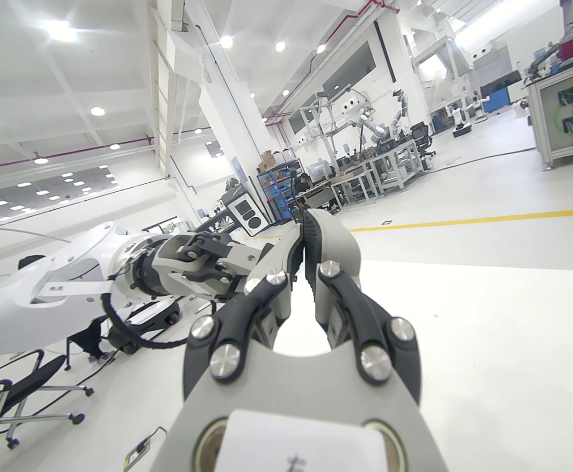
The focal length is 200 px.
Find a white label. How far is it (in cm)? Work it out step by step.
Pixel: (257, 441)
Edge pixels: (223, 440), (383, 440)
Apparent span = 383 − 223 = 160 px
True span ≈ 3.7 cm
Depth = focal length × true span / apparent span = 200 × 3.7 / 160 = 4.6 cm
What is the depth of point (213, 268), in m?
0.167
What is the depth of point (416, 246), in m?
1.963
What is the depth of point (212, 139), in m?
7.011
